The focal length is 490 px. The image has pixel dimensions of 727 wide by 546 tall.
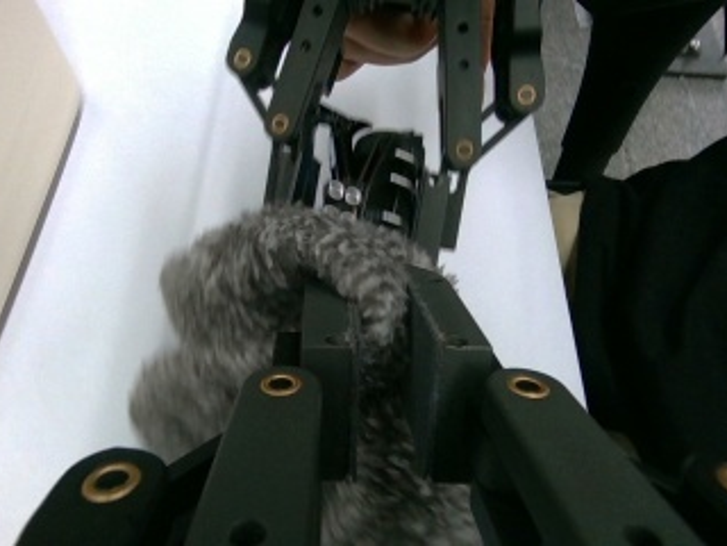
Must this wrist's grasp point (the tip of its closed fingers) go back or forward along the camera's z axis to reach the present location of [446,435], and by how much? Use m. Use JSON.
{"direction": "back", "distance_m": 0.036}

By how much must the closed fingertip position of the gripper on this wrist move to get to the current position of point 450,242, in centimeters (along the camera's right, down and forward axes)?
(2.5, -1.7, 4.0)

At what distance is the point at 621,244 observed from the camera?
0.39m

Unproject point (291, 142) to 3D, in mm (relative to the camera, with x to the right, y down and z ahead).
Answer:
(-22, -40, 149)

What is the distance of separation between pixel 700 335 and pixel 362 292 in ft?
1.04

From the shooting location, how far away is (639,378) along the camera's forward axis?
329 millimetres

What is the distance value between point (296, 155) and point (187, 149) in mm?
180

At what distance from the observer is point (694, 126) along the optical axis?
1.20m

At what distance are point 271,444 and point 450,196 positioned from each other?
0.11m

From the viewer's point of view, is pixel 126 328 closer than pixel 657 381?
Yes

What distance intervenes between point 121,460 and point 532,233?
0.892 feet

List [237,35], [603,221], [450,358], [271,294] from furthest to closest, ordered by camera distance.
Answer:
[603,221] → [237,35] → [271,294] → [450,358]

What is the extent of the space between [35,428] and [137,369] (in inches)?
2.17

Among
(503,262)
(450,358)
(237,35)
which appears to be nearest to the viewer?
(450,358)

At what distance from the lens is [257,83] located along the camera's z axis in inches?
5.99

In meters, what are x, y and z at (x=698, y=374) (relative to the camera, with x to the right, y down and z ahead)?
(0.204, 0.062, 0.314)

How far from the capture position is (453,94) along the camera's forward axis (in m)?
0.14

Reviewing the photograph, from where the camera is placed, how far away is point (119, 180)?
288mm

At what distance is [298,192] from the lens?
0.15 meters

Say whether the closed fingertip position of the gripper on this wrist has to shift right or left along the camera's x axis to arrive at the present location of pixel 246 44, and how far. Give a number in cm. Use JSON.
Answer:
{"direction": "left", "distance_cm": 3.6}

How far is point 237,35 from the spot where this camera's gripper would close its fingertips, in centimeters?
9.0

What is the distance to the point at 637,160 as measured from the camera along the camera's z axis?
115.6 centimetres

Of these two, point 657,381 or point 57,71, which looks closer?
point 57,71

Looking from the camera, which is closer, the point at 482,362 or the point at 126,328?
the point at 482,362

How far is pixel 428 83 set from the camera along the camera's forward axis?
332mm

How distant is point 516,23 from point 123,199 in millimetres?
238

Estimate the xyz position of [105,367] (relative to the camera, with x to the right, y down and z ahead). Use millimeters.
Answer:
(-134, 49, 246)
